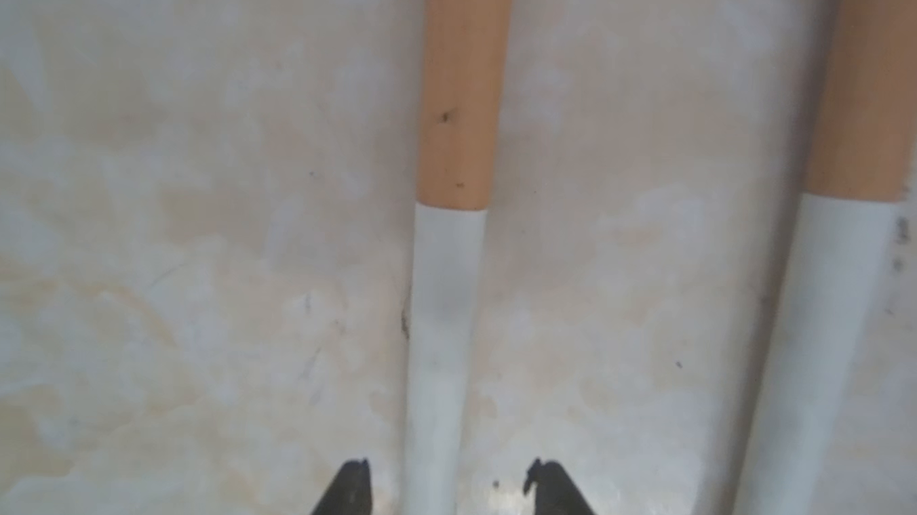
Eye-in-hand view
How much should the end effector move right or left, up or down, and forward or back to get to the wooden handle located at (465,86)? Roughly is fine.
Answer:
0.01 m to the right; 0.07 m up; 0.04 m forward.
